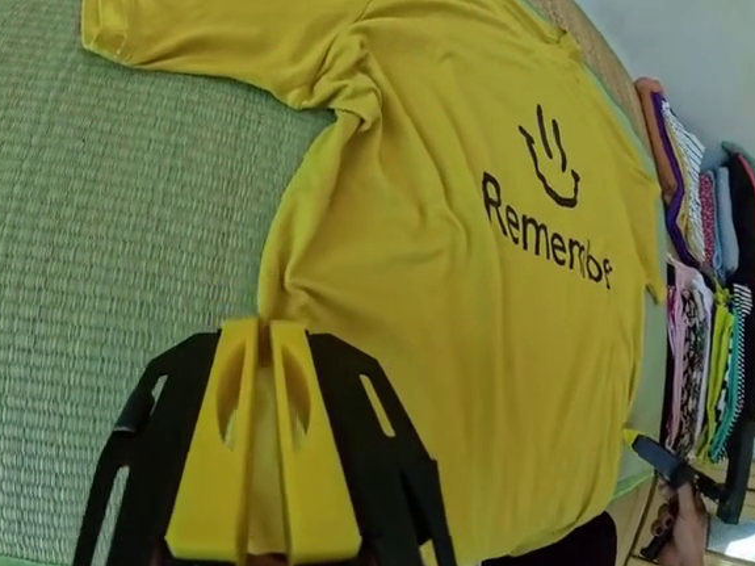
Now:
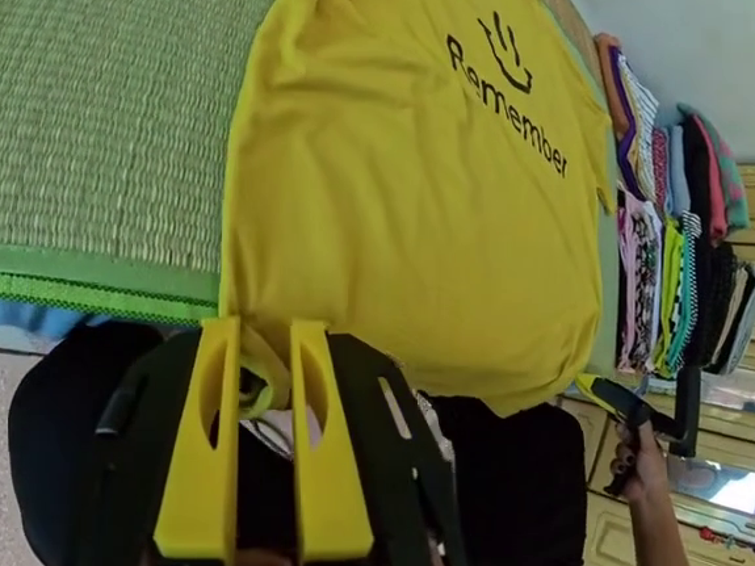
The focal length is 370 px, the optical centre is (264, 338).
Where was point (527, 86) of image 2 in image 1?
[573, 195]
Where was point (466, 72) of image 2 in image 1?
[504, 216]
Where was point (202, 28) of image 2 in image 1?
[183, 278]
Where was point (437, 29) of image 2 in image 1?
[473, 163]
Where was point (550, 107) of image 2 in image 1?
[598, 207]
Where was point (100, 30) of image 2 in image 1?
[67, 308]
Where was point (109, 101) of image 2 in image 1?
[90, 404]
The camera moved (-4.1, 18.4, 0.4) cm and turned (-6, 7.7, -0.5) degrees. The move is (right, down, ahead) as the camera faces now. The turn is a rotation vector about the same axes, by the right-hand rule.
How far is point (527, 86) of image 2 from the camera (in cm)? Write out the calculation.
In image 1: (573, 195)
Lens distortion: too large to triangulate
Depth ≈ 48.1 cm
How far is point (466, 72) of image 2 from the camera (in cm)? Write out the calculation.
In image 1: (504, 216)
Lens distortion: too large to triangulate
Depth ≈ 38.5 cm
